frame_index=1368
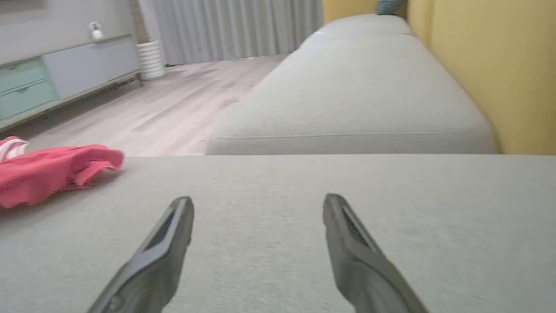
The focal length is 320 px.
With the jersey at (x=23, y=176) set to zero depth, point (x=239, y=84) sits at 2.3 m.
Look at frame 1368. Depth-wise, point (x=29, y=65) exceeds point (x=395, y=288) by 2.0 m.
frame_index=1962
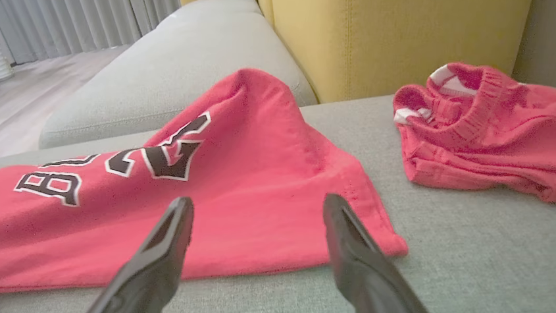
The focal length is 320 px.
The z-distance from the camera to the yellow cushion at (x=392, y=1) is 0.5 m.
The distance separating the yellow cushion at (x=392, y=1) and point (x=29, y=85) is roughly 3.0 m.
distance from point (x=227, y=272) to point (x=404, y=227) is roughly 0.1 m
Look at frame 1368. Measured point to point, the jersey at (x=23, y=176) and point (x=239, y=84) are 2.4 m apart.
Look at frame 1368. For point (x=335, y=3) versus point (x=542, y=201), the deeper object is point (x=335, y=3).
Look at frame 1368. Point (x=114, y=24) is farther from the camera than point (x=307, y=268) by 2.9 m.
